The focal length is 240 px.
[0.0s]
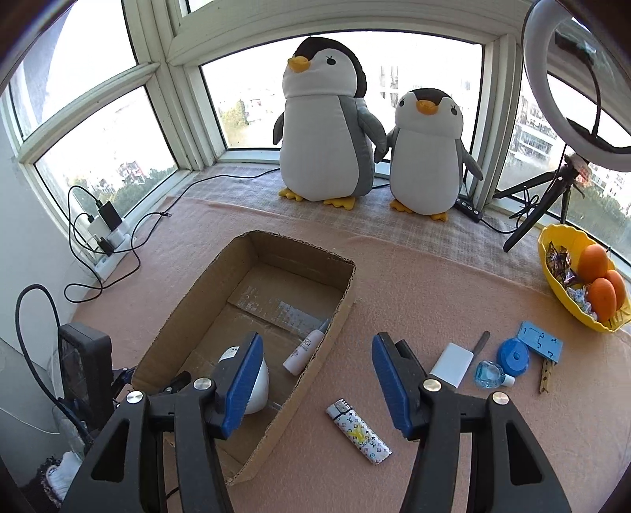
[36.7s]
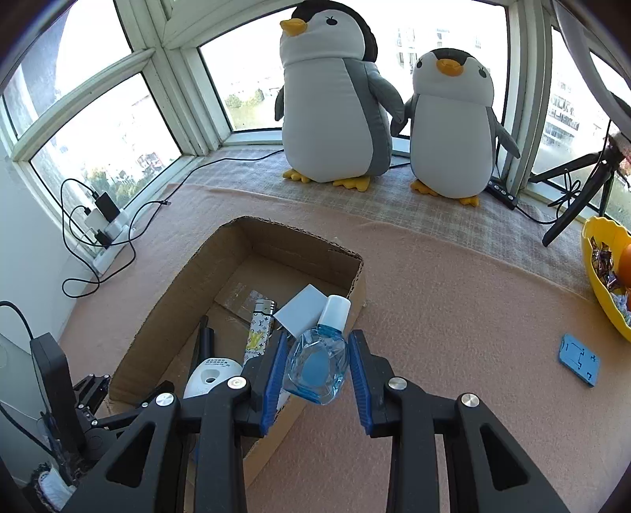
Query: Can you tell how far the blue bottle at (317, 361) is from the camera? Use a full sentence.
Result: The distance from the camera to the blue bottle at (317, 361) is 4.1 inches.
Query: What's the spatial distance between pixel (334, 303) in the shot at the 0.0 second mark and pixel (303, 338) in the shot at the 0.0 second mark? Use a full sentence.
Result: The real-world distance between pixel (334, 303) in the shot at the 0.0 second mark and pixel (303, 338) in the shot at the 0.0 second mark is approximately 2.3 inches.
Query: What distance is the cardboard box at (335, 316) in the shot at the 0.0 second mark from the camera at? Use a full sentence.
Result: As far as I can tell, the cardboard box at (335, 316) in the shot at the 0.0 second mark is 8.8 inches from the camera.
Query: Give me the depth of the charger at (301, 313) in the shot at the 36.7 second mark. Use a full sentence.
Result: The charger at (301, 313) in the shot at the 36.7 second mark appears at a camera distance of 8.4 inches.
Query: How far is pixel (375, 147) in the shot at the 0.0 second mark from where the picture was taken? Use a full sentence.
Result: The distance from the camera to pixel (375, 147) in the shot at the 0.0 second mark is 14.3 inches.
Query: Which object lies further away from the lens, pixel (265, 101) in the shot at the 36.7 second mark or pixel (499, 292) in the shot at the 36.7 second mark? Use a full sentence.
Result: Of the pair pixel (265, 101) in the shot at the 36.7 second mark and pixel (499, 292) in the shot at the 36.7 second mark, the one farther out is pixel (265, 101) in the shot at the 36.7 second mark.
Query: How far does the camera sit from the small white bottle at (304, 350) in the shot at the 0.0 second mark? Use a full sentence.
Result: Measured from the camera, the small white bottle at (304, 350) in the shot at the 0.0 second mark is 9.7 inches away.
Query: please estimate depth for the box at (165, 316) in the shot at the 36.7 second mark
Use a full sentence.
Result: The distance from the camera to the box at (165, 316) in the shot at the 36.7 second mark is 8.8 inches.
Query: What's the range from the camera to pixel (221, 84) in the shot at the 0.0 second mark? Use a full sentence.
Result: Along the camera's viewing axis, pixel (221, 84) in the shot at the 0.0 second mark is 17.6 inches out.
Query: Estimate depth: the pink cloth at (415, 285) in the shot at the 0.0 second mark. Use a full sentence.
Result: Along the camera's viewing axis, the pink cloth at (415, 285) in the shot at the 0.0 second mark is 12.1 inches out.
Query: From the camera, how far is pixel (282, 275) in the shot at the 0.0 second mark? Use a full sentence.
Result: From the lens, pixel (282, 275) in the shot at the 0.0 second mark is about 13.3 inches away.
